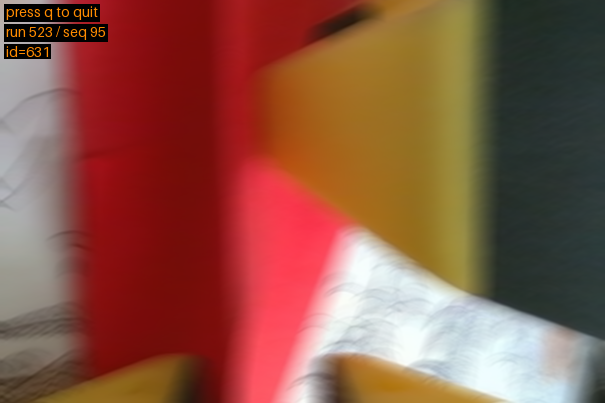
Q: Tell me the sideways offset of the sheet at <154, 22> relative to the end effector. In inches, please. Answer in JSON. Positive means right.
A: {"right_in": -0.7}
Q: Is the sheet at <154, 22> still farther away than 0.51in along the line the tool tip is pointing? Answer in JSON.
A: {"result": true}
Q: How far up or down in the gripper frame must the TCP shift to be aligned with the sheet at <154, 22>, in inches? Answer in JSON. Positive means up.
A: {"up_in": 1.9}
